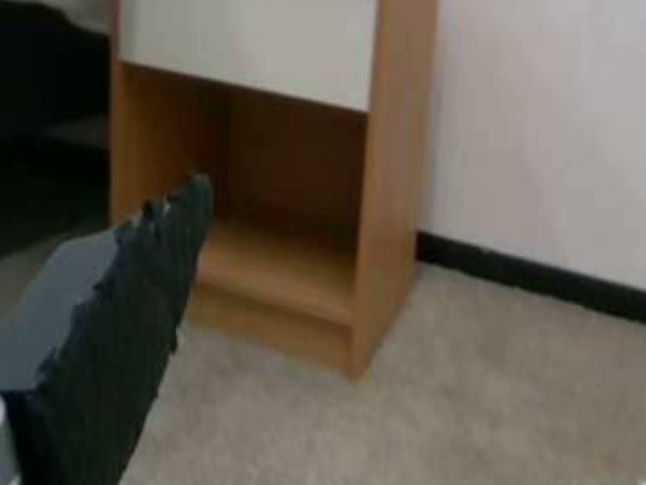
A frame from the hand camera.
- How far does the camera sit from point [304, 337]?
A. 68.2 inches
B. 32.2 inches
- B
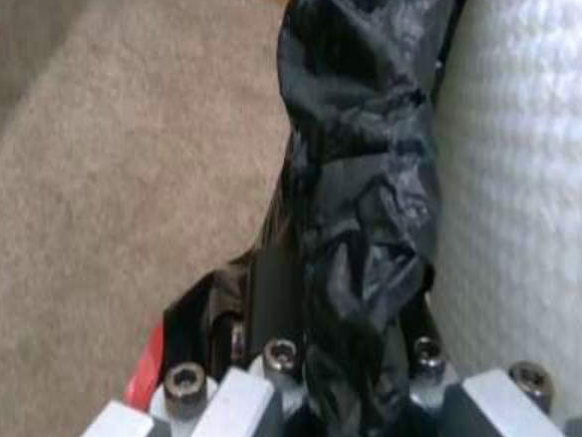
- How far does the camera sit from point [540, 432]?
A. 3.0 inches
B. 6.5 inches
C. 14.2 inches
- A
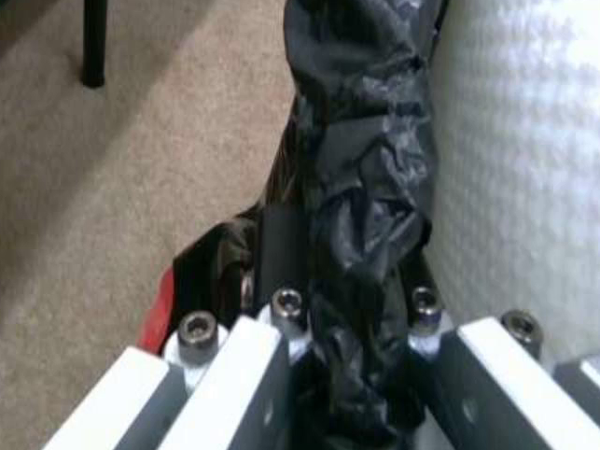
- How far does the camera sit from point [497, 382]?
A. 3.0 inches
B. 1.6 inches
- A
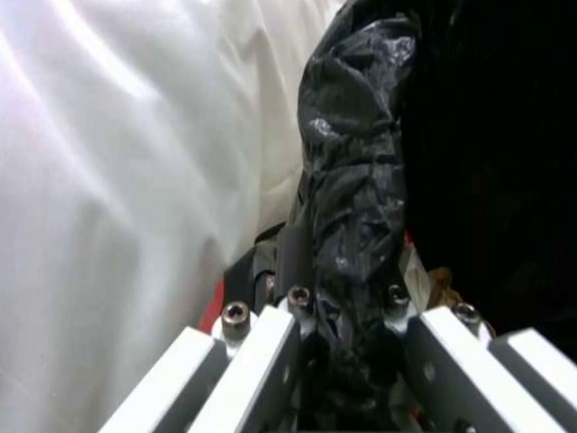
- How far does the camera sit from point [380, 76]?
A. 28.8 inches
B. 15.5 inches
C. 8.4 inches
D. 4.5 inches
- D
